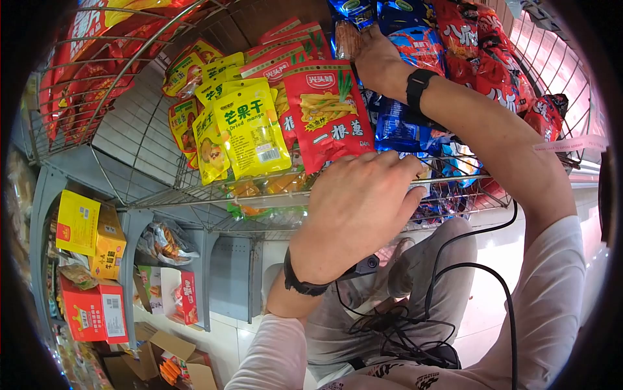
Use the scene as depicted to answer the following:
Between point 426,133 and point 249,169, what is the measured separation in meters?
0.322

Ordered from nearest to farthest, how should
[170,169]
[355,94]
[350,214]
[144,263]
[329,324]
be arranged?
[350,214] → [355,94] → [329,324] → [170,169] → [144,263]

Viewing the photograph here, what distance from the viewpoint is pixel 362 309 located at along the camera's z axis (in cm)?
79.2

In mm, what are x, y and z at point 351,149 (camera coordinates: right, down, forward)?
(67, -77, 311)

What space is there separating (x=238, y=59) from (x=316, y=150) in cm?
33.1

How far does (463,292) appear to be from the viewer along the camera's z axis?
12.15 inches

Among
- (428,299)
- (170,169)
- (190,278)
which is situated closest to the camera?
(428,299)

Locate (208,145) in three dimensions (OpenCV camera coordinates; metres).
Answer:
(-0.216, -0.110, 0.378)

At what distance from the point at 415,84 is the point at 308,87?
0.674 feet

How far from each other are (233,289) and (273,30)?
110.1cm

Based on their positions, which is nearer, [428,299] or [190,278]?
[428,299]

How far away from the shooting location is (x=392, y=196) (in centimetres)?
15.9

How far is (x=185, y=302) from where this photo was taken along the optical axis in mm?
529

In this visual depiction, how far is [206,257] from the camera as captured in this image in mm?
644

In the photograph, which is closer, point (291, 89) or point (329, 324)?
point (291, 89)

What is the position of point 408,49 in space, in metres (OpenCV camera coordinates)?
(0.157, -0.234, 0.224)

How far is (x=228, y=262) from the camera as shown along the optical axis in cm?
95.0

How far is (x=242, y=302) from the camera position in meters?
0.913

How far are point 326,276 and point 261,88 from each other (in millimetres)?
333

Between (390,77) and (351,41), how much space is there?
0.757 feet

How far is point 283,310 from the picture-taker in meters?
0.289

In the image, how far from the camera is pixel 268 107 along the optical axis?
0.336 meters

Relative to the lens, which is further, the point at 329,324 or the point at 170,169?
the point at 170,169
